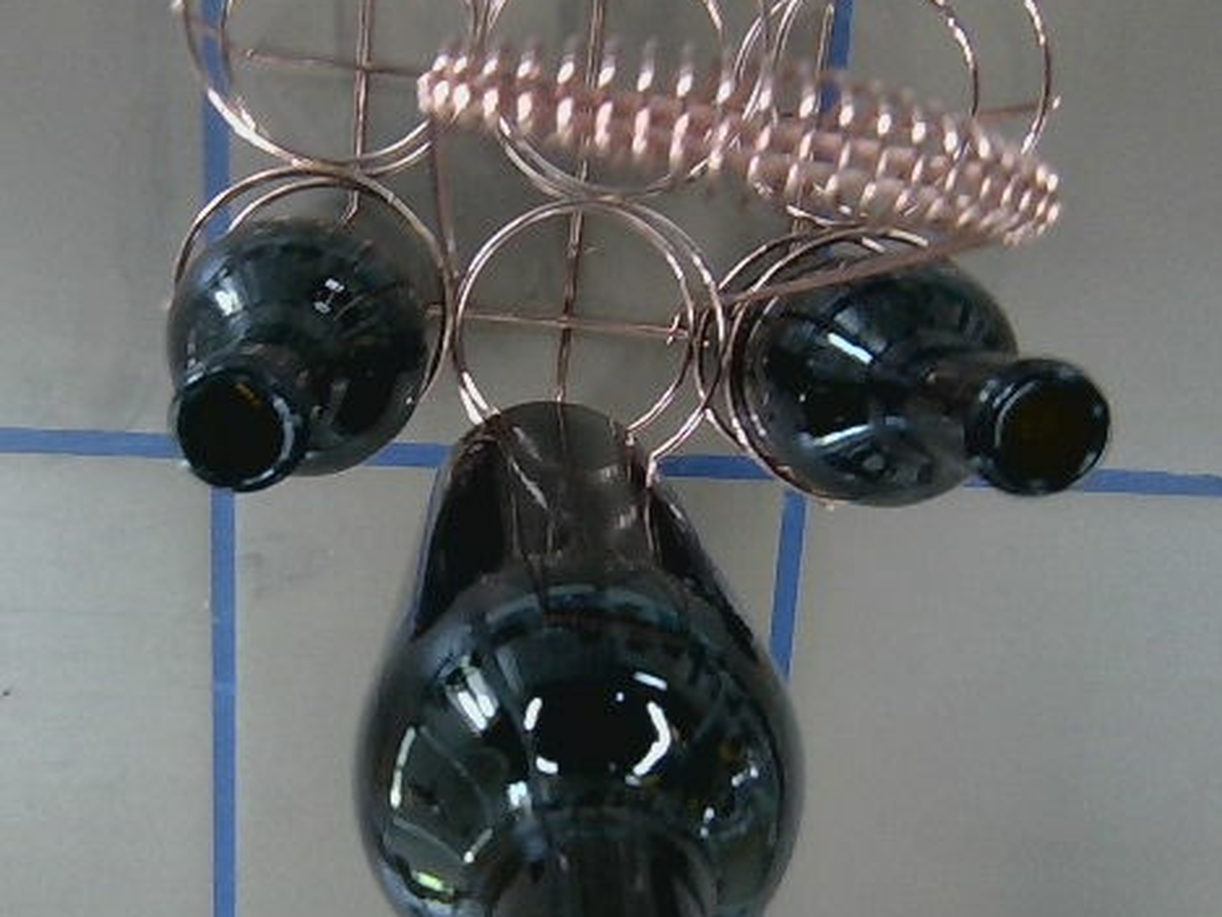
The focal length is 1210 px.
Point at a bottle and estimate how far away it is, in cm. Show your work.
Position in the image: (879, 386)
Endpoints: (910, 271), (927, 497)
Size in pixels = √((927 − 910)² + (497 − 271)²) = 227 px
Real size ≈ 6.1 cm
Distance from the camera = focal length × real size / size in pixels = 1210 × 6.1 / 227 = 32.5 cm
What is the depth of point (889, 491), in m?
0.334
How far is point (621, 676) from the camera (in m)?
0.166
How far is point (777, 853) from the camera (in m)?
0.178
